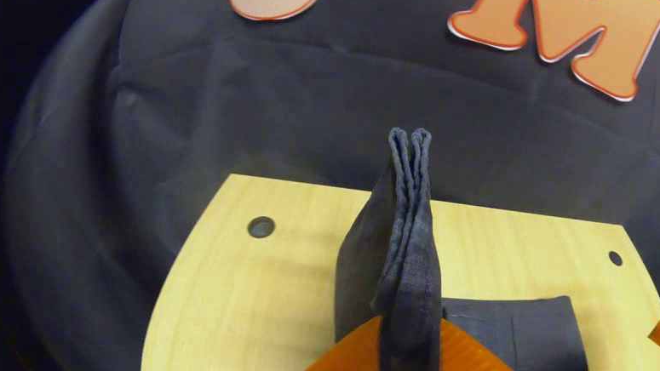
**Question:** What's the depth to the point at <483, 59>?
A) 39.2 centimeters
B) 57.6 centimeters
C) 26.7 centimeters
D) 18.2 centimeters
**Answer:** C

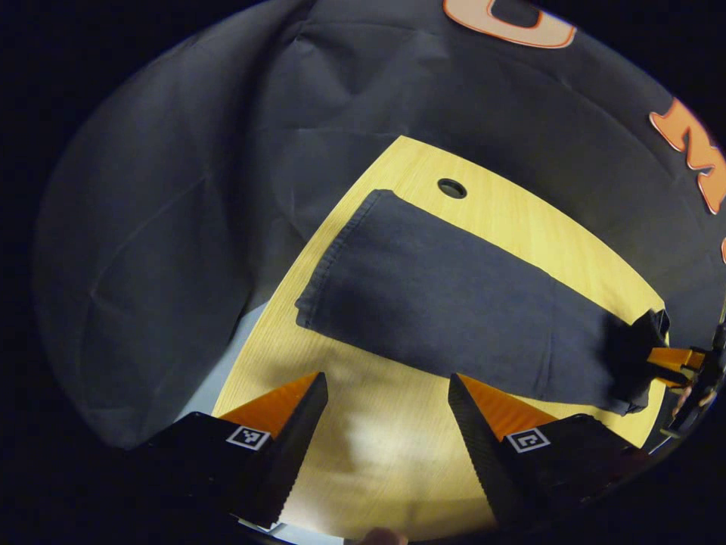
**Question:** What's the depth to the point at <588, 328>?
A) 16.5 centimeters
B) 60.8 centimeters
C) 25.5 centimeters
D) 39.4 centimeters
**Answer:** C

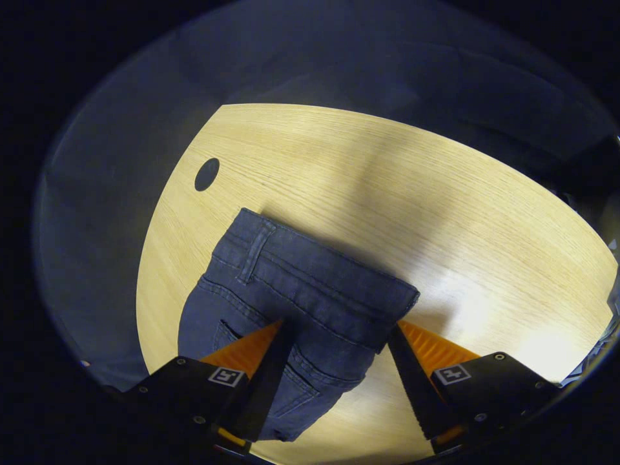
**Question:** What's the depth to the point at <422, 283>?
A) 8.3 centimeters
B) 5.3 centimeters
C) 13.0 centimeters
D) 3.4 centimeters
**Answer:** C

